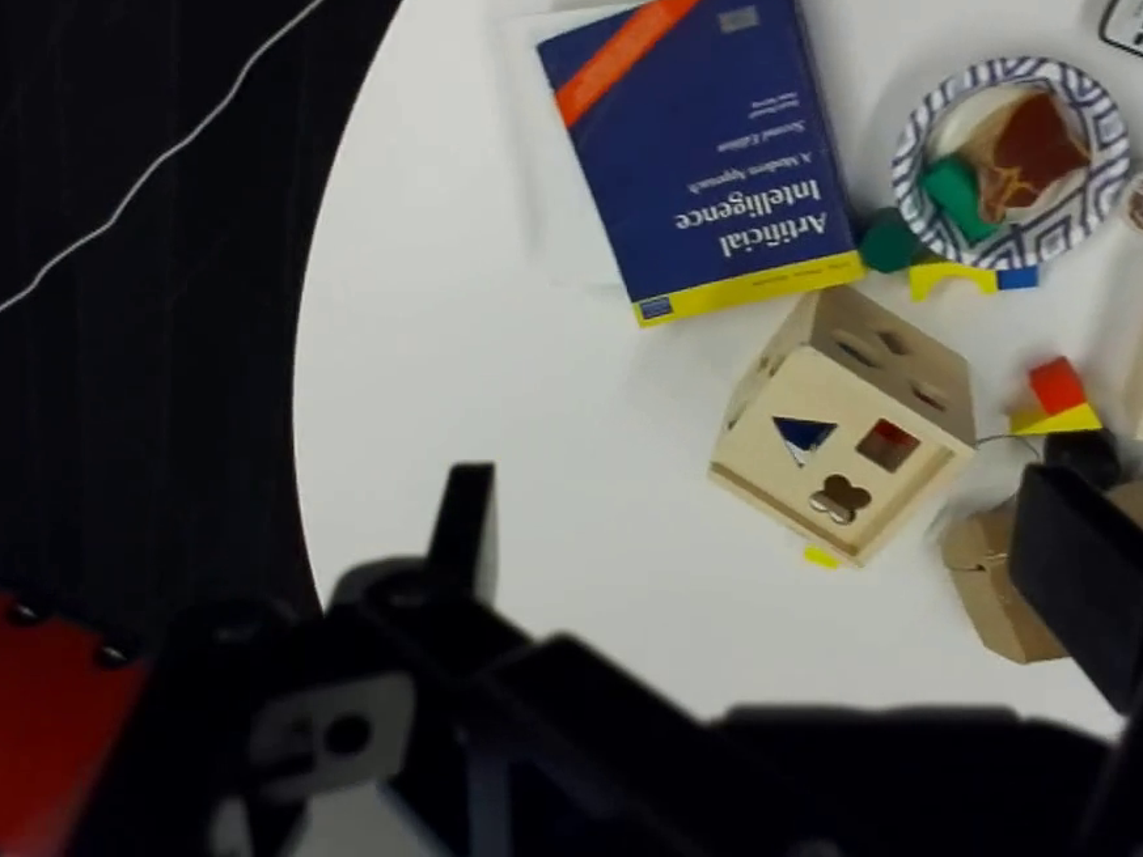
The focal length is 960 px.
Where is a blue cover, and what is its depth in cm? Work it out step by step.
Position in the image: (701, 139)
Endpoints: (675, 25), (740, 301)
Apparent span = √((740 − 675)² + (301 − 25)²) = 284 px
True span ≈ 21.7 cm
Distance from the camera = focal length × true span ÷ apparent span = 960 × 21.7 ÷ 284 = 73.4 cm
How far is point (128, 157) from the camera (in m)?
2.135
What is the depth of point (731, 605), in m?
0.987
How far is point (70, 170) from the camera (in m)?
2.206
